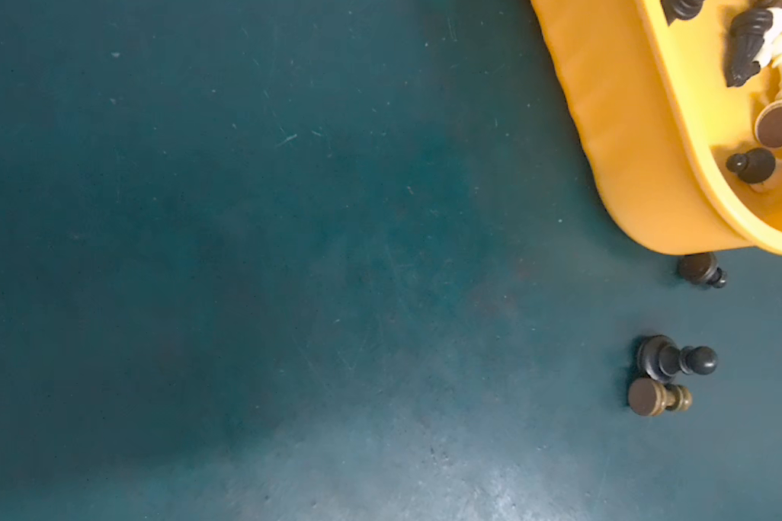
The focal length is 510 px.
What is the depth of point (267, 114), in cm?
18.5
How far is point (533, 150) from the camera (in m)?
0.218
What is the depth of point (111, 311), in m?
0.166
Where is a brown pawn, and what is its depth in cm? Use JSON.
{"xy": [656, 398], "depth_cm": 21.5}
